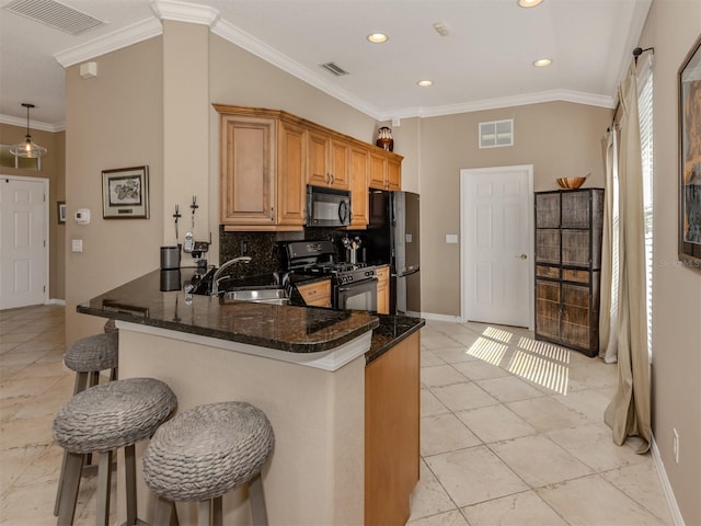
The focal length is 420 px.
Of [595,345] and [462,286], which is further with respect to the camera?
[462,286]

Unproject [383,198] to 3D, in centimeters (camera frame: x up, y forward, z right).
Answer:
(79, 512, 41)

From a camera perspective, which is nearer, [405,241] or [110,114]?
[110,114]

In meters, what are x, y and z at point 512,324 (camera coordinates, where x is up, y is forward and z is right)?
(-0.82, 5.57, 2.15)

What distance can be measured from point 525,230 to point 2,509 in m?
5.42

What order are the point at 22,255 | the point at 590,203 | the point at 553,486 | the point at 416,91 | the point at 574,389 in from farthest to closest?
the point at 22,255, the point at 416,91, the point at 590,203, the point at 574,389, the point at 553,486

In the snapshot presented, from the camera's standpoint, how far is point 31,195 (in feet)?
22.1

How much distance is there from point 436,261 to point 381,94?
2.36m

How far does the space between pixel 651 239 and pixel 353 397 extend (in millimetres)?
2532

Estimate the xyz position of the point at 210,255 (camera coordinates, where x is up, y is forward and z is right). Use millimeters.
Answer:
(59, 3449, -1154)

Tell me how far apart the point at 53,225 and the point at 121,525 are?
6870 millimetres

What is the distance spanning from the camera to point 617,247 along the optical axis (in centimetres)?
413

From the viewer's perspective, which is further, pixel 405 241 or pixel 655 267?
pixel 405 241

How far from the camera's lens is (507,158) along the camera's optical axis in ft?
17.9

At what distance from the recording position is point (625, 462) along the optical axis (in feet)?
7.77

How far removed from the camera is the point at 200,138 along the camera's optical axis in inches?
131

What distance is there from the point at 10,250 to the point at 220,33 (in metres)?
5.55

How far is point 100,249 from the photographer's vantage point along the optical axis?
3775mm

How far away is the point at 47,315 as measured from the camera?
6.26 meters

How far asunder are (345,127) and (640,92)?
3.10m

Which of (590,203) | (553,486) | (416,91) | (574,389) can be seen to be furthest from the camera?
(416,91)

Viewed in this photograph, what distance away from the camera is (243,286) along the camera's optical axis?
3.13 meters

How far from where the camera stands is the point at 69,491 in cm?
150
